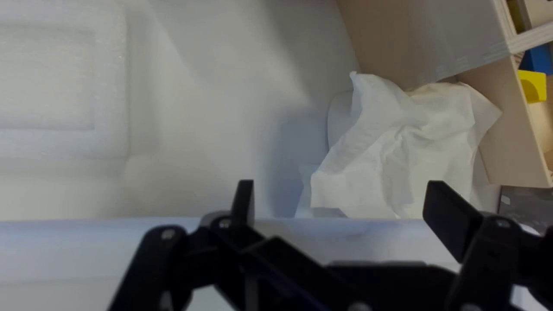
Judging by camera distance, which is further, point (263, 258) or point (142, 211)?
point (142, 211)

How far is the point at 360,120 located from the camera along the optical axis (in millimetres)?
217

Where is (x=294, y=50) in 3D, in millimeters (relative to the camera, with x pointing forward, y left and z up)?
(294, -15, 99)

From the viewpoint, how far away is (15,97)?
0.23 meters

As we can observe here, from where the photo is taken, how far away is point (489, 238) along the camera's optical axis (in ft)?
0.33

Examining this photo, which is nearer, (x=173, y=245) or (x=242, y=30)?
(x=173, y=245)

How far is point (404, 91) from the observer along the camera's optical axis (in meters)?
0.27

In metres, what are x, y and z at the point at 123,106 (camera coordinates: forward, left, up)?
(0.245, 0.120, 0.039)

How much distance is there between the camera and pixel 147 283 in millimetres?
85

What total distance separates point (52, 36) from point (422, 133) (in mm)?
317

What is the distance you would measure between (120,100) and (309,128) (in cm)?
16.1

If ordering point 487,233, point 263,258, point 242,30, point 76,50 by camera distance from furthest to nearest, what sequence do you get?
point 242,30, point 76,50, point 487,233, point 263,258

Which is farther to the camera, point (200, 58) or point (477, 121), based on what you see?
point (477, 121)

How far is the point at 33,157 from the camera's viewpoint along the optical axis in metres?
0.23

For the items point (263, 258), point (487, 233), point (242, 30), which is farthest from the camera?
point (242, 30)

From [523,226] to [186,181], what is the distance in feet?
1.09

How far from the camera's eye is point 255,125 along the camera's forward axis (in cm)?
28.2

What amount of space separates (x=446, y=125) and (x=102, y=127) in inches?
11.89

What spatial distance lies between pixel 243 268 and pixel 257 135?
193mm

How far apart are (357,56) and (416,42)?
76 millimetres

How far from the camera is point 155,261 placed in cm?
9.3

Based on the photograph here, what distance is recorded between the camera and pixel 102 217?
0.25 m

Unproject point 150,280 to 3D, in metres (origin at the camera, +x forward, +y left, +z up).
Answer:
(0.086, 0.035, -0.033)
